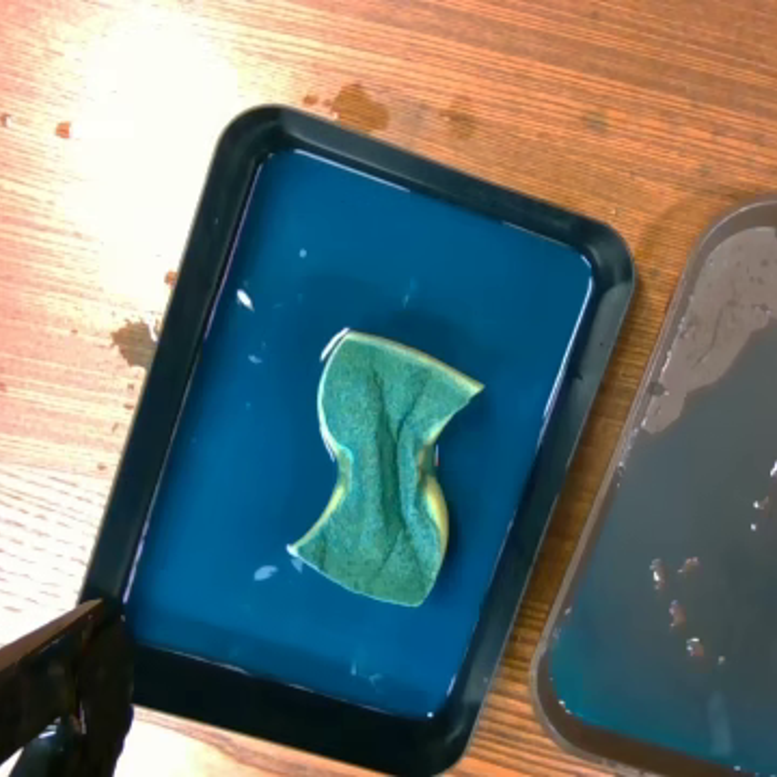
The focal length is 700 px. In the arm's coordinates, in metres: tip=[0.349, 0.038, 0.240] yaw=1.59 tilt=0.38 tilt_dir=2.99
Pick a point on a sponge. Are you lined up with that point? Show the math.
Sponge: at (389, 396)
Where the gripper would land: (445, 423)
Error right in the image ~ -0.025 m
Error up in the image ~ 0.012 m
Image right, in the arm's axes = (cos(yaw), sin(yaw)) = (cos(1.59), sin(1.59)) = (-0.019, 1.000)
Image up, in the arm's axes = (-sin(yaw), cos(yaw)) = (-1.000, -0.019)
Move = error right * image right + error up * image up = -0.025 * (-0.019, 1.000) + 0.012 * (-1.000, -0.019) = (-0.012, -0.025) m
Target = tip + move = (0.349, 0.038) + (-0.012, -0.025) = (0.337, 0.013) m
Distance to move = sqrt((-0.012)**2 + (-0.025)**2) = 0.028 m
Lined up (within 0.02 m)? 0.028 >= 0.02, so no
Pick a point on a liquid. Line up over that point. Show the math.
Liquid: at (365, 257)
Where the gripper would land: (445, 423)
Error right in the image ~ -0.038 m
Error up in the image ~ 0.076 m
Image right, in the arm's axes = (cos(yaw), sin(yaw)) = (cos(1.59), sin(1.59)) = (-0.019, 1.000)
Image up, in the arm's axes = (-sin(yaw), cos(yaw)) = (-1.000, -0.019)
Move = error right * image right + error up * image up = -0.038 * (-0.019, 1.000) + 0.076 * (-1.000, -0.019) = (-0.075, -0.039) m
Target = tip + move = (0.349, 0.038) + (-0.075, -0.039) = (0.274, -0.001) m
Distance to move = sqrt((-0.075)**2 + (-0.039)**2) = 0.085 m
Lined up already (within 0.02 m)? 0.085 >= 0.02, so no
